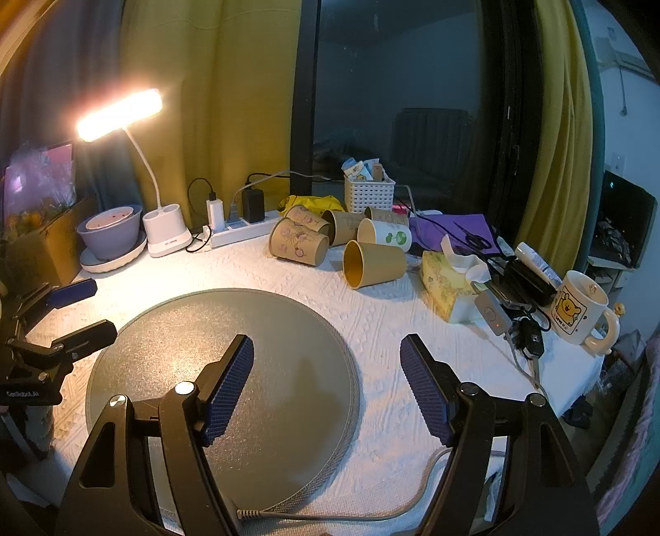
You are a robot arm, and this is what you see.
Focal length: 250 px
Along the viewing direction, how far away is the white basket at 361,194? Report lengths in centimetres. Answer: Maybe 51.4 centimetres.
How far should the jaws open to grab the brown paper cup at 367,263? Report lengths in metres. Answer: Best guess: 0.056 metres.
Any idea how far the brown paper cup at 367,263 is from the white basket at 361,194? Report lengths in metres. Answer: 0.229 metres
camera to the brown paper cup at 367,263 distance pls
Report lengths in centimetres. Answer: It's roughly 34.2 centimetres from the lens.
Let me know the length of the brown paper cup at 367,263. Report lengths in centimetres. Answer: It's about 9.8 centimetres long.
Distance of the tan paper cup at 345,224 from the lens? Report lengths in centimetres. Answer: Looks like 46.6 centimetres.
